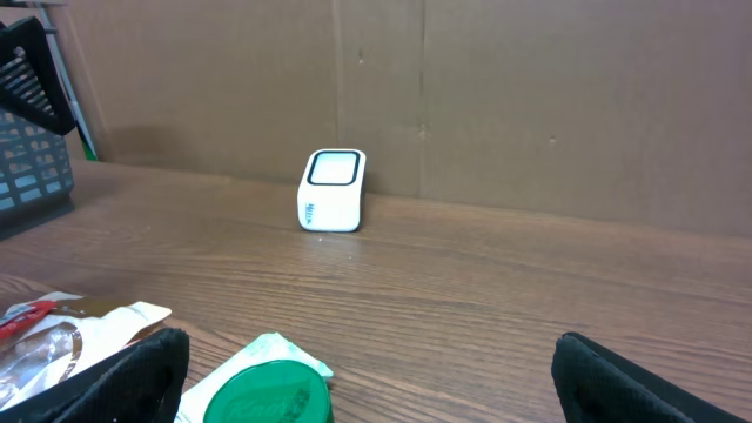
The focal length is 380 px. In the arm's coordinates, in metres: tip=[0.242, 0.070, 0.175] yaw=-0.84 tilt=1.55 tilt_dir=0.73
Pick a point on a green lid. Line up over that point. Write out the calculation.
Green lid: at (275, 393)
Going straight down, the gripper lands: below the image
Offset right in the image ≈ -0.056 m
Offset up in the image ≈ 0.074 m
Image right, in the arm's axes = (cos(yaw), sin(yaw)) = (cos(-0.84), sin(-0.84)) = (0.667, -0.745)
Image up, in the arm's axes = (-sin(yaw), cos(yaw)) = (0.745, 0.667)
Move = offset right × image right + offset up × image up = -0.056 × (0.667, -0.745) + 0.074 × (0.745, 0.667) = (0.018, 0.091) m
Target = tip + move = (0.242, 0.070) + (0.018, 0.091) = (0.260, 0.161) m
Distance to move = √(0.018² + 0.091²) = 0.093 m
Lined up before the move (within 0.02 m)? 0.093 ≥ 0.02, so no
